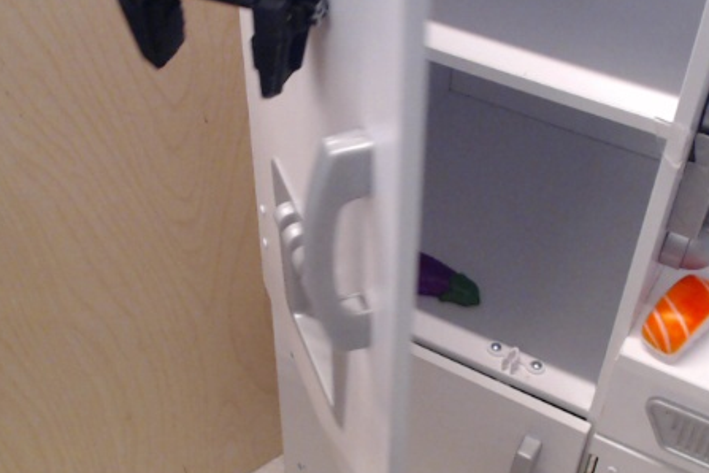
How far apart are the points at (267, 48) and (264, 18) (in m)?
0.015
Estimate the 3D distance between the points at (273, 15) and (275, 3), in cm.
0.5
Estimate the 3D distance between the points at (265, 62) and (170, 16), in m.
0.060
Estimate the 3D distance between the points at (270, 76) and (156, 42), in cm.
5.8
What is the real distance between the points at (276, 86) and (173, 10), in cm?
6.5
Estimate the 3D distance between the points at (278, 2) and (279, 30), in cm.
1.2
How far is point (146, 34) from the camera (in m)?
0.422
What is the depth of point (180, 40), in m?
0.448
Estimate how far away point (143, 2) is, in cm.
41.0
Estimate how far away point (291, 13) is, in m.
0.390
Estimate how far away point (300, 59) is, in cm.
42.8
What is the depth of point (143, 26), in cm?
41.9
